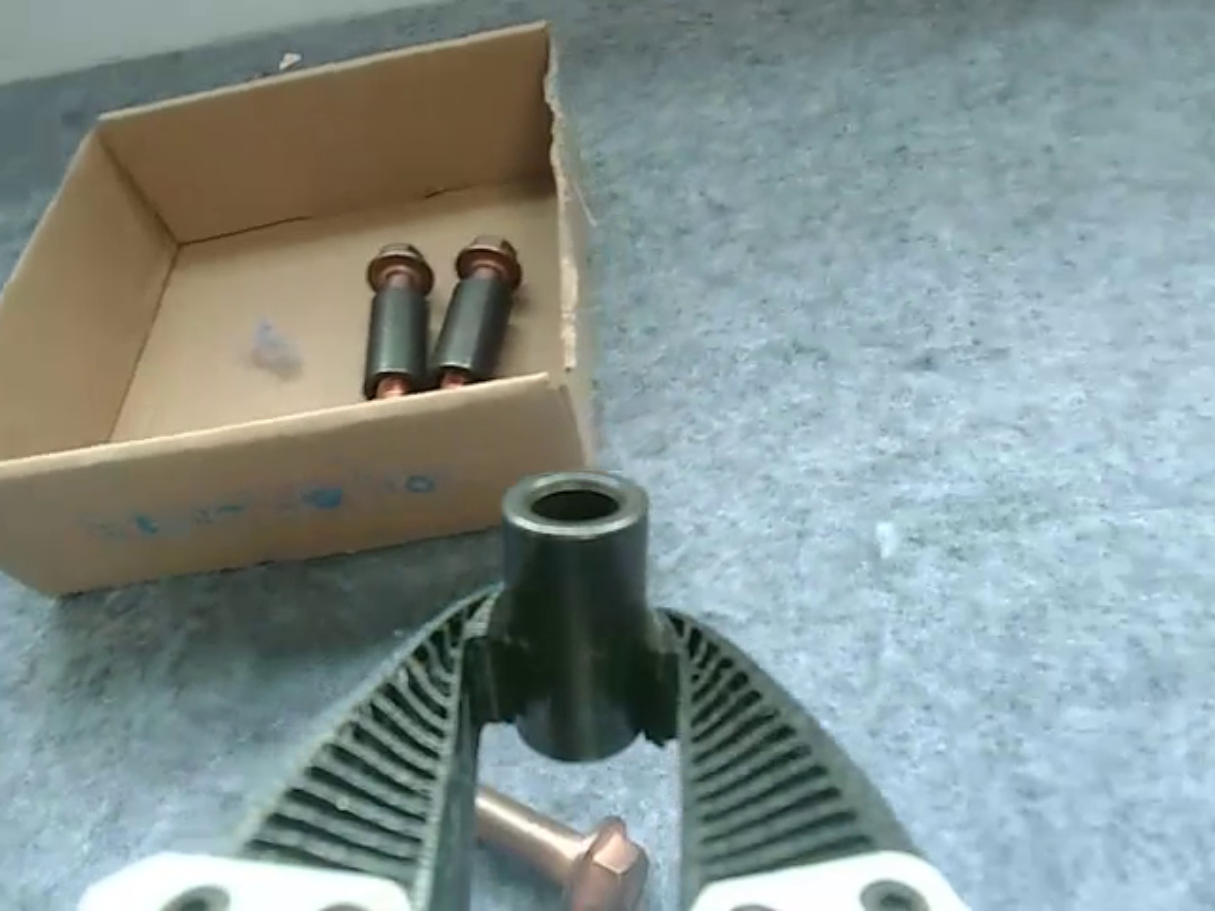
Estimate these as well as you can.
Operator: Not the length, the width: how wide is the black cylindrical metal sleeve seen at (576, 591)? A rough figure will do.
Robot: Approximately 2cm
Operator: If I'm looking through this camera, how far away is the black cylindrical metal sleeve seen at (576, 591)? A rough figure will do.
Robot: Approximately 10cm
